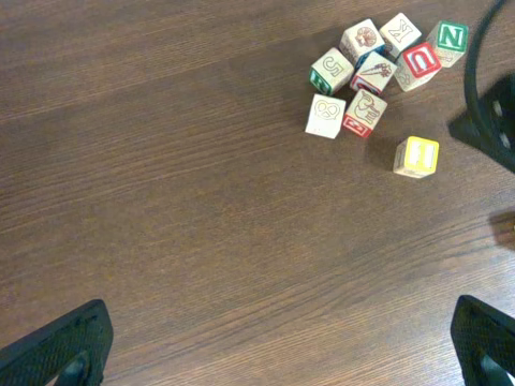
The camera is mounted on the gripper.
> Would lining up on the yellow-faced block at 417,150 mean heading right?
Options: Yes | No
Yes
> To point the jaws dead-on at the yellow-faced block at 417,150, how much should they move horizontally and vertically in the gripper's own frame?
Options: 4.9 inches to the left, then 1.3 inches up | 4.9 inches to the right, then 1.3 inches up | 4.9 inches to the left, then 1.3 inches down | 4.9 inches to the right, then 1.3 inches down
4.9 inches to the right, then 1.3 inches down
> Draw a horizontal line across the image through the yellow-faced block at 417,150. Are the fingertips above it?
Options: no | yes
no
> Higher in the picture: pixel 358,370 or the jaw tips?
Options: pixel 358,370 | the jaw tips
the jaw tips
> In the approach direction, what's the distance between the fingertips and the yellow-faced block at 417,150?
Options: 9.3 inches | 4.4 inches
9.3 inches
